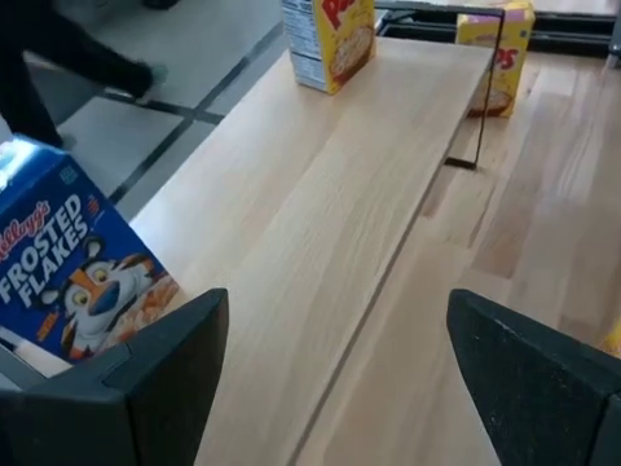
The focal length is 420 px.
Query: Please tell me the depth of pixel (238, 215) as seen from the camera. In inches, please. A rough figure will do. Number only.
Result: 12
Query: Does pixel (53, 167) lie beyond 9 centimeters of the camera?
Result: yes
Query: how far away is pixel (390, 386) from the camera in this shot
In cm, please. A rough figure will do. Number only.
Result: 36
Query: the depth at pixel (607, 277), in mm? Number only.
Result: 378
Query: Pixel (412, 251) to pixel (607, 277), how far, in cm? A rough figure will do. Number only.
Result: 17
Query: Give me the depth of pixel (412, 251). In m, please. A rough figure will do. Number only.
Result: 0.43
